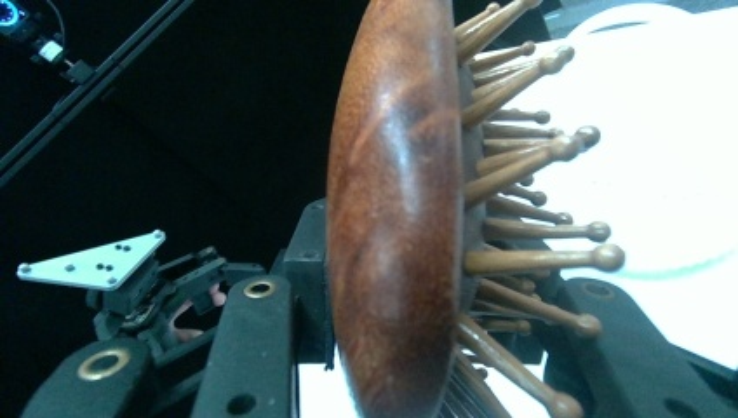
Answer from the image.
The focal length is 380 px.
Work out how far the brush located at <395, 216> is from the camera's viewpoint. Tell me briefly.
About 0.054 m from the camera.
Work out how far the spot at pixel <293, 35> is from the camera's viewpoint. Tell me briefly.
About 1.183 m from the camera.
Work out how far the spot at pixel <237, 119> is from the camera's viewpoint. Tell me briefly.
About 1.150 m from the camera.
Work out how far the spot at pixel <308, 87> is from the camera's viewpoint. Tell me briefly.
About 1.245 m from the camera.
Work out how far the spot at pixel <147, 199> is from the camera's viewpoint. Tell me briefly.
About 1.070 m from the camera.
Work out how far the spot at pixel <244, 40> is from the camera's viewpoint. Tell me briefly.
About 1.108 m from the camera.
